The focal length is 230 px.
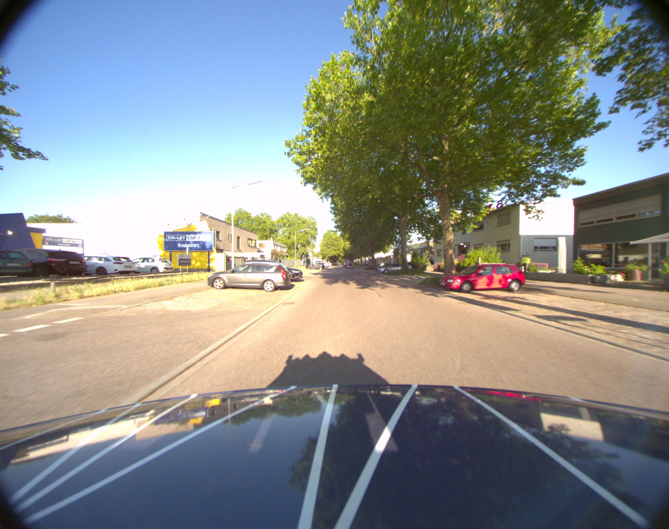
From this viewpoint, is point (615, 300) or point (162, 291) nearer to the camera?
point (615, 300)

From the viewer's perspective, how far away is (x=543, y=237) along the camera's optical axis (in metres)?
25.6

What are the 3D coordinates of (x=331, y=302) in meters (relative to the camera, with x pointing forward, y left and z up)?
(9.75, 0.17, -1.48)

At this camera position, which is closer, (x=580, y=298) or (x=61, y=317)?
(x=61, y=317)

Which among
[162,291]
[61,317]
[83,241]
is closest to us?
[61,317]

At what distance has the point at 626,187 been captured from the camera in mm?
15959

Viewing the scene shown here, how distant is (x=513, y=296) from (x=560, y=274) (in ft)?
28.1

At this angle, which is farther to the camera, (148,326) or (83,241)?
(83,241)

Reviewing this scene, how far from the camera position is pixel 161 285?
12.8 metres

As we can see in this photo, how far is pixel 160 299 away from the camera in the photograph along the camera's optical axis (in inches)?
378

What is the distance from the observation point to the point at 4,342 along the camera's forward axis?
479 cm

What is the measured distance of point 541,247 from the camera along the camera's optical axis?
1150 inches

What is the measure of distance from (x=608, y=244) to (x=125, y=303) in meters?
32.2

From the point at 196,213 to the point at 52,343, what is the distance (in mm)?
31050

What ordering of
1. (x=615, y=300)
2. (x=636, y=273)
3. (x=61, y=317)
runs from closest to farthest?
(x=61, y=317), (x=615, y=300), (x=636, y=273)

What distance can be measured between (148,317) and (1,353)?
2.83 m

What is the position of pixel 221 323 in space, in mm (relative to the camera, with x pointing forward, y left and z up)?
(6637, 3223, -1576)

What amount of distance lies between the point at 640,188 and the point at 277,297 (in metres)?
23.9

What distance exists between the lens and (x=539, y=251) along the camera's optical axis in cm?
2560

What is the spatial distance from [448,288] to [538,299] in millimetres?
3623

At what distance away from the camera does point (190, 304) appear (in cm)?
912

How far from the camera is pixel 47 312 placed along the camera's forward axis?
7.14 metres

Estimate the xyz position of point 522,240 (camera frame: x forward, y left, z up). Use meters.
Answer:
(25.58, -20.30, 2.85)
